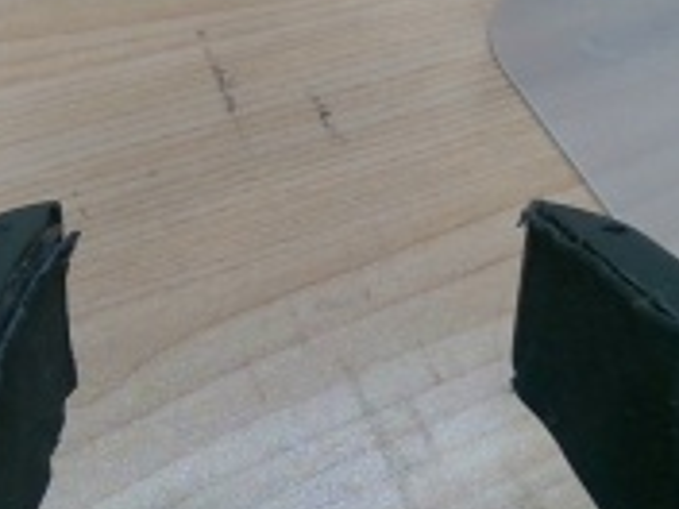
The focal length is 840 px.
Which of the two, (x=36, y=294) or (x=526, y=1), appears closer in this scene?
(x=36, y=294)

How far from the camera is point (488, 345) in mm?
183

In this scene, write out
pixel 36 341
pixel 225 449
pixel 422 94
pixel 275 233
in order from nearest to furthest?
pixel 36 341 → pixel 225 449 → pixel 275 233 → pixel 422 94

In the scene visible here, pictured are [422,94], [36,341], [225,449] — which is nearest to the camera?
[36,341]

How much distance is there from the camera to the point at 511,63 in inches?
8.53

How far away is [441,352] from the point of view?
0.18 m

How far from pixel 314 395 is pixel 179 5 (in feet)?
0.38

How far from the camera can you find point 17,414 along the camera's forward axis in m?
0.08

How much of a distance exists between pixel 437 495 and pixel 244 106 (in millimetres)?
102

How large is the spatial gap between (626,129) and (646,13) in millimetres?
27

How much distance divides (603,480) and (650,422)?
12mm

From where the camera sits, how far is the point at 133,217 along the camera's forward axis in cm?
19.1

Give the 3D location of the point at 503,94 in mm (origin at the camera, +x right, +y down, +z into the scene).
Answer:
(40, -40, 216)

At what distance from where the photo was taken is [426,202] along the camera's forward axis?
199 mm

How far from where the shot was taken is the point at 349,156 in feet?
0.67

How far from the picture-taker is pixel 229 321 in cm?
18.0

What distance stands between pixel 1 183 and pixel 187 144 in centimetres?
4.6

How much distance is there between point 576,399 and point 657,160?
0.333 ft

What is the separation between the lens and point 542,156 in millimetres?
207

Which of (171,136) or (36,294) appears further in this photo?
(171,136)

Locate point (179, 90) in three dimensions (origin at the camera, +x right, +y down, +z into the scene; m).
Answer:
(-0.041, -0.042, 0.210)

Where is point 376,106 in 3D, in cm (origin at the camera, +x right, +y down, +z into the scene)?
(0.8, -3.7, 21.1)
